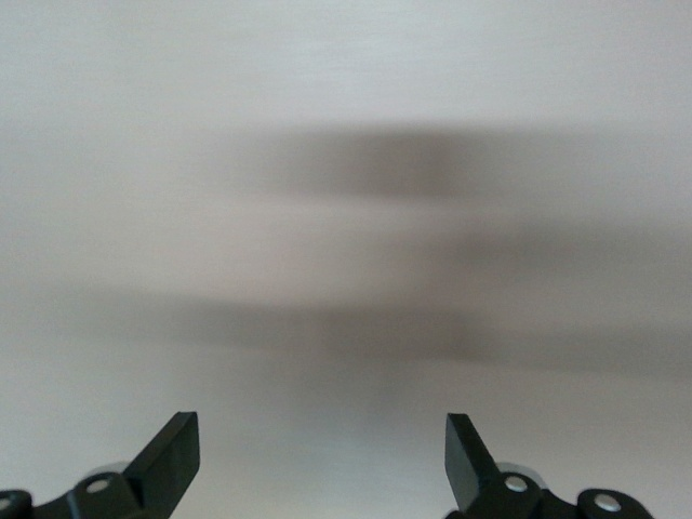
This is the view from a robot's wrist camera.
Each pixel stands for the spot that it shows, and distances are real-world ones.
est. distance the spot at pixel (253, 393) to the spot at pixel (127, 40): 8 inches
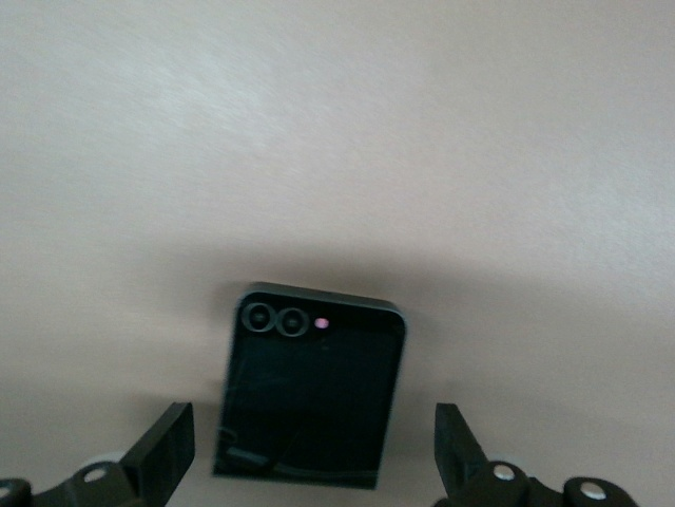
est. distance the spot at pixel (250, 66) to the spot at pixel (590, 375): 8 inches
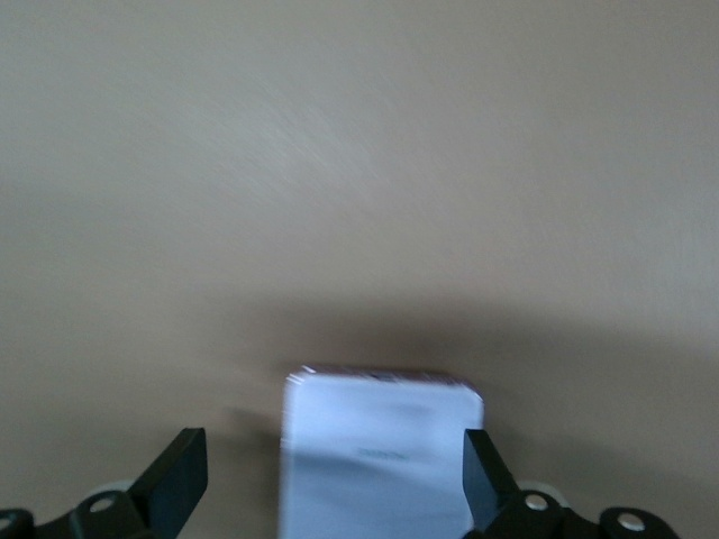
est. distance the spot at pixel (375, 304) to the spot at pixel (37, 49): 7 inches
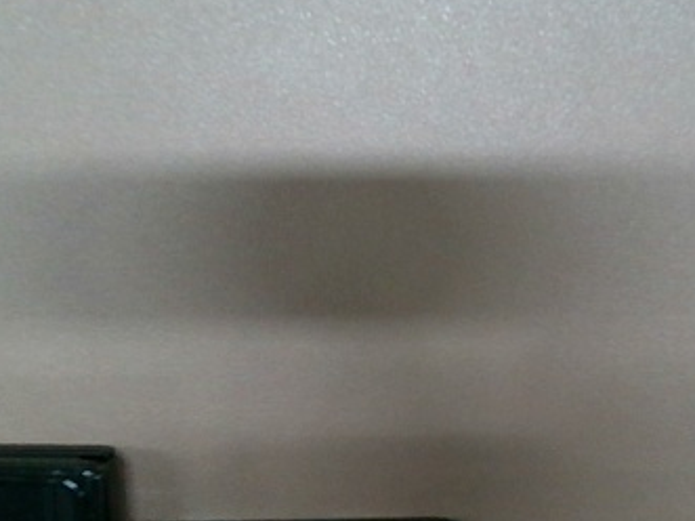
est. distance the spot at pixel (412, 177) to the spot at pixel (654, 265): 2 inches
